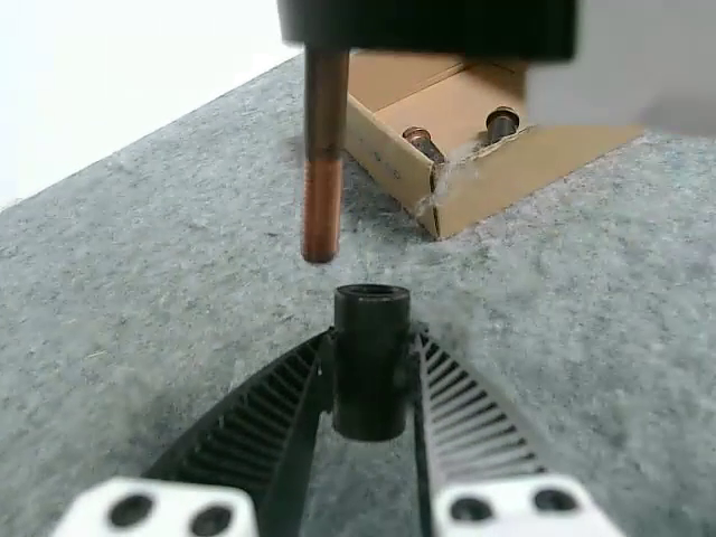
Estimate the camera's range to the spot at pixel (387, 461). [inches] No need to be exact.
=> 8
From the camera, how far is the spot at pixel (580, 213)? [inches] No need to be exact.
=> 11
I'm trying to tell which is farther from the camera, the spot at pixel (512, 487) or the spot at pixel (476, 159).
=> spot at pixel (476, 159)
